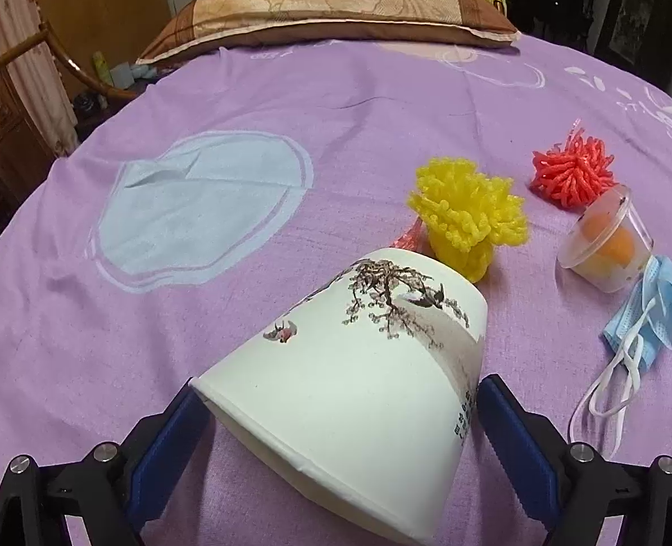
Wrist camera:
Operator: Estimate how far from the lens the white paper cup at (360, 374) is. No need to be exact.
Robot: 3 inches
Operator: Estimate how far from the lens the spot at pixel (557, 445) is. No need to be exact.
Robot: 3 inches
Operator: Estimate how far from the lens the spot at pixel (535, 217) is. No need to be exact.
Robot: 7 inches
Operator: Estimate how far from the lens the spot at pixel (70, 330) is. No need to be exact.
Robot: 6 inches
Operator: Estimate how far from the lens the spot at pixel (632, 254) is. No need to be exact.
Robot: 5 inches
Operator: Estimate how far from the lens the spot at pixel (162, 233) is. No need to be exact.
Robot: 7 inches
